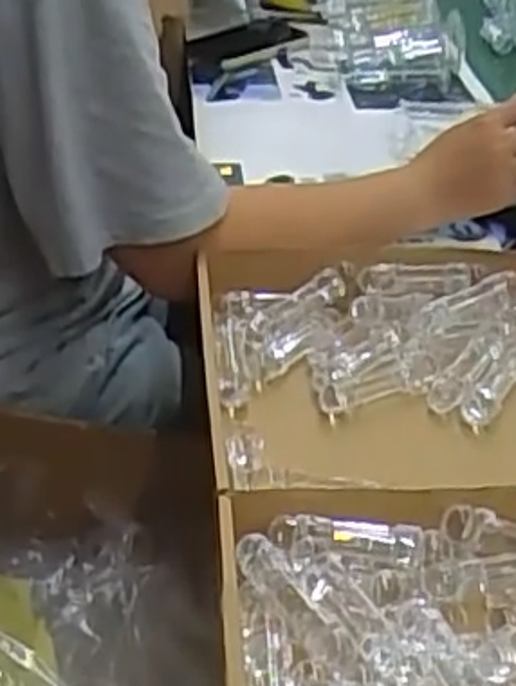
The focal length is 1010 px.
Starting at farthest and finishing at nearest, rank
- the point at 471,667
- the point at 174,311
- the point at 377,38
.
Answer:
the point at 377,38
the point at 174,311
the point at 471,667

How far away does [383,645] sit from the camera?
1.567ft

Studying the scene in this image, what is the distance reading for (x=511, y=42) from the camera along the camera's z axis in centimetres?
136.3

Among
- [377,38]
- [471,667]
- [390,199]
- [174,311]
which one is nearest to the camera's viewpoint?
[471,667]

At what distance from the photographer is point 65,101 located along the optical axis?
69.5 centimetres

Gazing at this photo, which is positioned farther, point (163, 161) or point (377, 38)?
point (377, 38)

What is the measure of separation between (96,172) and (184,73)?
0.524 meters

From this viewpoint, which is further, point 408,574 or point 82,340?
point 82,340

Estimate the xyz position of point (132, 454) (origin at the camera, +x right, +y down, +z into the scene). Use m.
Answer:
(-0.105, 0.093, 0.845)

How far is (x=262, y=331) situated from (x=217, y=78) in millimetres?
511

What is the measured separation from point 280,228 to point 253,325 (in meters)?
0.158

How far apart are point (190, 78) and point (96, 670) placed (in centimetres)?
69.8

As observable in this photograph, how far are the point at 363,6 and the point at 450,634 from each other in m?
0.952

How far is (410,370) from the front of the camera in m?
0.712

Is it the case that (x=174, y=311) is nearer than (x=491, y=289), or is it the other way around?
(x=491, y=289)

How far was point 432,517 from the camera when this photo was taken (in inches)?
21.41

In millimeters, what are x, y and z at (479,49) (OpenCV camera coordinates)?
(285, -373, 1362)

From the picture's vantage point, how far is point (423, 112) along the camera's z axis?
1032mm

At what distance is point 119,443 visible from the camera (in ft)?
2.756

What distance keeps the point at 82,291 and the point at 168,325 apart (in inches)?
5.62

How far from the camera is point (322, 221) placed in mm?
890

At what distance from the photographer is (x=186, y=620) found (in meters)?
0.791

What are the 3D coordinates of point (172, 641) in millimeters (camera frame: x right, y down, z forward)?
(-68, 235, 781)
